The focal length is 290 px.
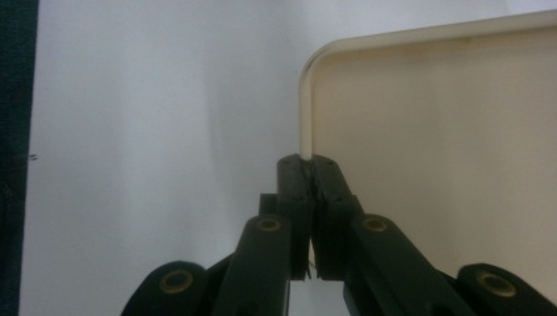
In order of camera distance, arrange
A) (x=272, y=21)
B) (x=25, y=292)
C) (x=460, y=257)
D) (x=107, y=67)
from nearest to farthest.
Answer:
(x=460, y=257)
(x=25, y=292)
(x=107, y=67)
(x=272, y=21)

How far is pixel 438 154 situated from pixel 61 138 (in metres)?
0.167

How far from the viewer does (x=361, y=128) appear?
0.313ft

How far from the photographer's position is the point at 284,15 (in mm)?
192

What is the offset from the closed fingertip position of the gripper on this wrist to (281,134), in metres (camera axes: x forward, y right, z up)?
(0.060, -0.006, 0.023)

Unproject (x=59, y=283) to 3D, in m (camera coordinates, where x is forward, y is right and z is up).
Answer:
(0.127, -0.098, -0.056)

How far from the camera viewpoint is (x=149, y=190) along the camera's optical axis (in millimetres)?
145

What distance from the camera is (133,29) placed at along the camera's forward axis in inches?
6.35

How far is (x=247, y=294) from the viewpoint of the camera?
0.159ft

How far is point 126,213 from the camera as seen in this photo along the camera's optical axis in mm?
140

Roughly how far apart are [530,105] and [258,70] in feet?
0.435

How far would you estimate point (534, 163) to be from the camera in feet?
0.310

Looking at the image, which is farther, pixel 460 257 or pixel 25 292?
pixel 25 292

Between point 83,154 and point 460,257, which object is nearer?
point 460,257

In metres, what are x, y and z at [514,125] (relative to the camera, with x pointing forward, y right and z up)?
(0.093, 0.078, 0.011)

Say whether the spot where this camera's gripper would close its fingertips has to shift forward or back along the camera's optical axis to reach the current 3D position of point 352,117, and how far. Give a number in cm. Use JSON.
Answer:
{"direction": "back", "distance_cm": 1.8}

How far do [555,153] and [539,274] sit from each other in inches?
1.72

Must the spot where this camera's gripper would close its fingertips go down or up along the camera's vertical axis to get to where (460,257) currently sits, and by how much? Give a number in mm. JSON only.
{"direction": "down", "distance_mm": 27}

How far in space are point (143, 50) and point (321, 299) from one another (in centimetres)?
17.0

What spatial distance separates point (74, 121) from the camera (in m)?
0.143

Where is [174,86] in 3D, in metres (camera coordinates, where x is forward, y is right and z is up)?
(0.160, -0.058, 0.041)

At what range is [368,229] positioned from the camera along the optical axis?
6.6cm

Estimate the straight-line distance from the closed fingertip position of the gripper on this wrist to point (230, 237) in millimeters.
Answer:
61

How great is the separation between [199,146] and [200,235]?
4.7 centimetres

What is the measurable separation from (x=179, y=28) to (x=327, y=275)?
0.526 feet

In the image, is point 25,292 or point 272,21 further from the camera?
point 272,21

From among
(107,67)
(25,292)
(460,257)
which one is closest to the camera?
(460,257)
